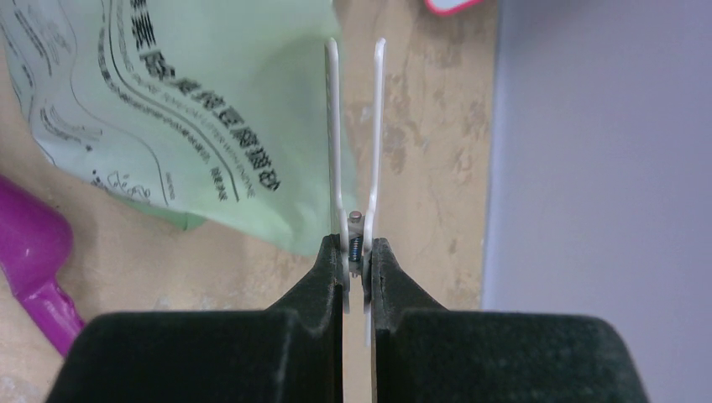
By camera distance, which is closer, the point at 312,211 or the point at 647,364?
the point at 312,211

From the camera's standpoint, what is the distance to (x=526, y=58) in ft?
1.86

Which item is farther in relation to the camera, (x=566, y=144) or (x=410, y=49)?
(x=566, y=144)

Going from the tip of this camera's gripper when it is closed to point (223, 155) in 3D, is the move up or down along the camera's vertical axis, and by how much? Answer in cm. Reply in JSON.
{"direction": "up", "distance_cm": 3.9}

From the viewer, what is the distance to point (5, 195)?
23.1 centimetres

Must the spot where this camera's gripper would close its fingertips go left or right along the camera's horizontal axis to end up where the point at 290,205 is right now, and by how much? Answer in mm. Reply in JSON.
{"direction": "left", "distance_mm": 33}

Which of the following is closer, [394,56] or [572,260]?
[394,56]

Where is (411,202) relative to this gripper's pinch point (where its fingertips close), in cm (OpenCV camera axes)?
(6.7, -2.2, 34.2)

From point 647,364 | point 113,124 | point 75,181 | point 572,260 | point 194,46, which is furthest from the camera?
point 572,260

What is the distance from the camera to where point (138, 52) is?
136mm

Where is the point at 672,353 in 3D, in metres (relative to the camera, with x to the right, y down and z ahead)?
(0.360, 0.169, 0.418)

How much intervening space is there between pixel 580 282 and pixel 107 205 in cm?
55.9

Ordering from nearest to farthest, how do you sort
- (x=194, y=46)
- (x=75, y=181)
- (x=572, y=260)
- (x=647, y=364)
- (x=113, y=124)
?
1. (x=194, y=46)
2. (x=113, y=124)
3. (x=75, y=181)
4. (x=647, y=364)
5. (x=572, y=260)

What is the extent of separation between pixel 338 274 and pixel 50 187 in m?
0.30

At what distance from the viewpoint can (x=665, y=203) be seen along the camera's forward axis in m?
0.43

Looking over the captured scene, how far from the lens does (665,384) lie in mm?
423

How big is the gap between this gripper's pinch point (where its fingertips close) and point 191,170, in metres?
0.09

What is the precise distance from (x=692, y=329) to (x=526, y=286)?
0.19m

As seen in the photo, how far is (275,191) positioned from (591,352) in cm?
15.7

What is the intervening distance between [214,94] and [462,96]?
459 mm

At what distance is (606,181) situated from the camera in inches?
18.82

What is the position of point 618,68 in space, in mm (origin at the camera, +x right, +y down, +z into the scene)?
(334, -182, 471)

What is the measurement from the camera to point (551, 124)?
1.760 feet

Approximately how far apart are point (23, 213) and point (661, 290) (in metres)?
0.62

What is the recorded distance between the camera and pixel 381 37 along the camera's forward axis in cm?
44.9

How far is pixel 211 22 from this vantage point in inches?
4.94

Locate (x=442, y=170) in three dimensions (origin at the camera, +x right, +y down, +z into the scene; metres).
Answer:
(0.113, -0.052, 0.521)
